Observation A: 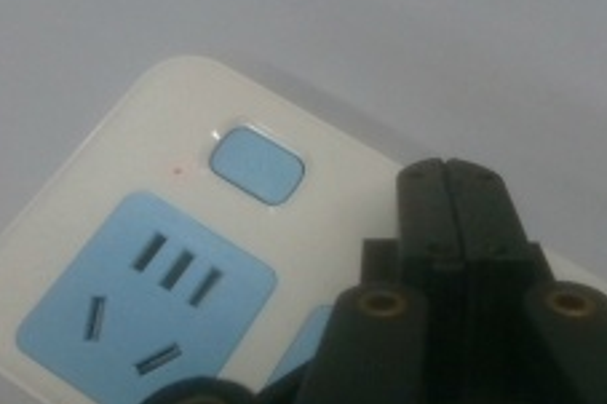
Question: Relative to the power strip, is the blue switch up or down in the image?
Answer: Up

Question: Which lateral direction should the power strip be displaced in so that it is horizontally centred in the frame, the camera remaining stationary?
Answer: Right

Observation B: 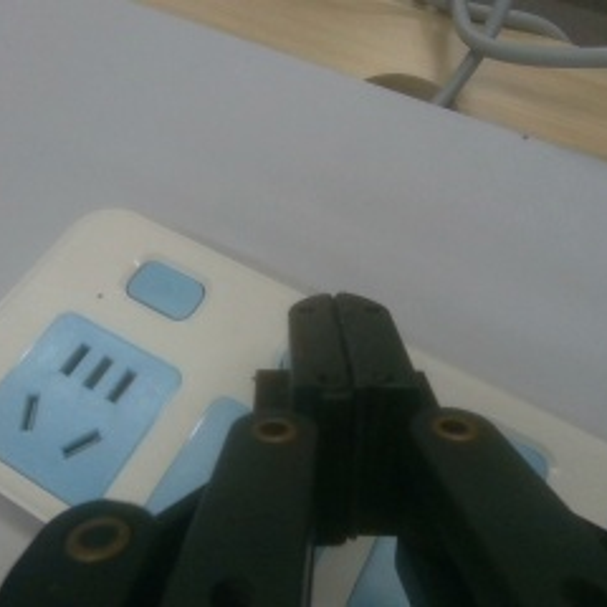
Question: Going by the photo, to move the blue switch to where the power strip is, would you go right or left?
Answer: Left

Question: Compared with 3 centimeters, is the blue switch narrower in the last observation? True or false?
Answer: True

